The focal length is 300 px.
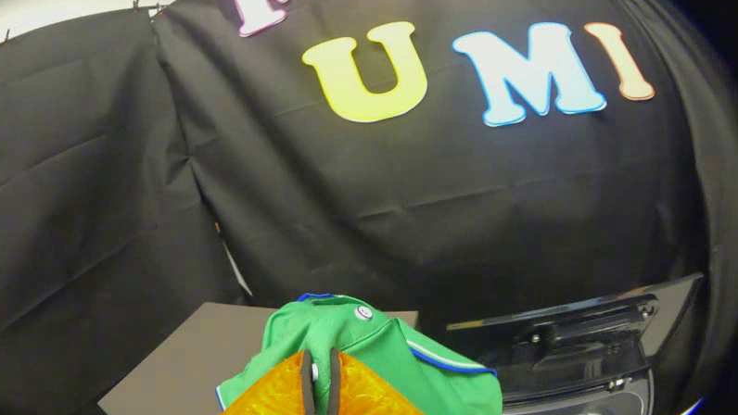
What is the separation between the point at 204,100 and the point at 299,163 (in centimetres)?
39.6

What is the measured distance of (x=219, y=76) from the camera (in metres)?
0.795

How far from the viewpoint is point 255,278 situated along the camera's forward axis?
3.230 feet

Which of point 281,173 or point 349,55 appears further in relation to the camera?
point 281,173

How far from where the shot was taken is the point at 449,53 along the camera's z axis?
688mm

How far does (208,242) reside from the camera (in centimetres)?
87.2

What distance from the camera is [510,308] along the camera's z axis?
87.8cm

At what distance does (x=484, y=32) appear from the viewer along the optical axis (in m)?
0.631

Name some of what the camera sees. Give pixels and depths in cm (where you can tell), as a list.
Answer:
- flat grey-brown tabletop [181,370]: 29.6 cm
- green garment [375,347]

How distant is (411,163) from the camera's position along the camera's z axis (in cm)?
81.6

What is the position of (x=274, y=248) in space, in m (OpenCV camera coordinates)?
(-0.311, 0.155, 0.965)

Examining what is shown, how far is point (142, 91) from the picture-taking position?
69.9cm

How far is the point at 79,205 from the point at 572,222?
4.391 ft

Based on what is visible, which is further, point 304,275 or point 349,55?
point 304,275

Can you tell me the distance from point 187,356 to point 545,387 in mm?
528

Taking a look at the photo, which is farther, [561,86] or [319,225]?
[319,225]

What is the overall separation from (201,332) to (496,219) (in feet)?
2.500

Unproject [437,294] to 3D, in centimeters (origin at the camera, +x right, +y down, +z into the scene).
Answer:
(22.6, 31.3, 92.6)
